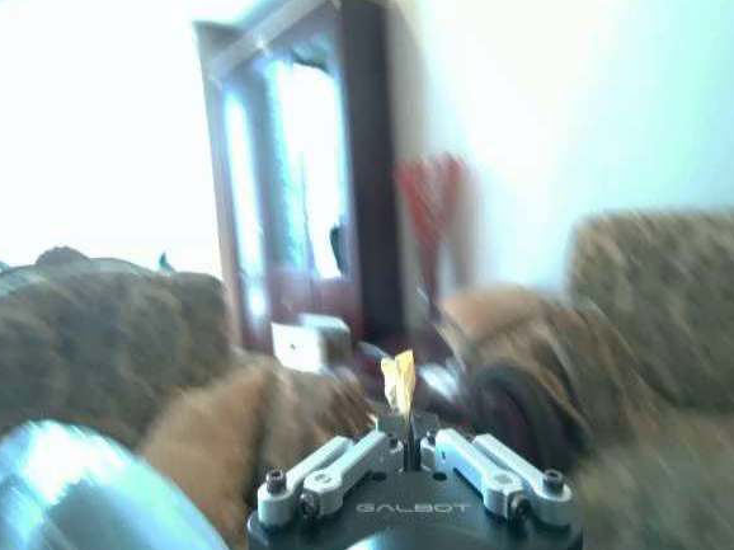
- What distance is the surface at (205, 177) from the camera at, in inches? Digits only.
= 143
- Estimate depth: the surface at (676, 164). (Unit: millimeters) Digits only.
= 1663
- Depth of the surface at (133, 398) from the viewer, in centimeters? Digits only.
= 137
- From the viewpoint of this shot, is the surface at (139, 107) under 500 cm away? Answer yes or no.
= yes
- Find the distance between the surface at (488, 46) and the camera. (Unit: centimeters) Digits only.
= 220
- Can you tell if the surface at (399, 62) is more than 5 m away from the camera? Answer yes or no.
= no
